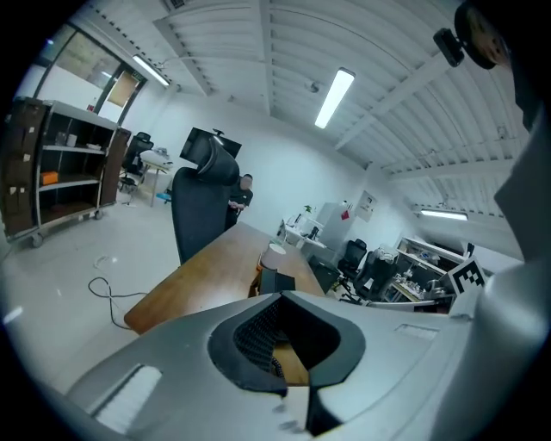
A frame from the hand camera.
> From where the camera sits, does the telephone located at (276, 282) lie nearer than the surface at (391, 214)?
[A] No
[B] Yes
[B] Yes
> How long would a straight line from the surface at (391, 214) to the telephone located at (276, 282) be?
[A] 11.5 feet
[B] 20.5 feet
[A] 11.5 feet
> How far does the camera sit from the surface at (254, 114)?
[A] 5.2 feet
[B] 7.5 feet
[B] 7.5 feet
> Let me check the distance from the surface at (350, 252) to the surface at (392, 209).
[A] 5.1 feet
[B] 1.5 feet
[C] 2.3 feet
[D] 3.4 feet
[A] 5.1 feet
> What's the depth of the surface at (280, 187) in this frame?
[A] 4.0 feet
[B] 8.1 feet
[B] 8.1 feet
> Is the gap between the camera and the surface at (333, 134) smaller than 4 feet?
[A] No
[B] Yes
[A] No
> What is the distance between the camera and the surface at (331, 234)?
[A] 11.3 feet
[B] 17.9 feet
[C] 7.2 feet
[C] 7.2 feet
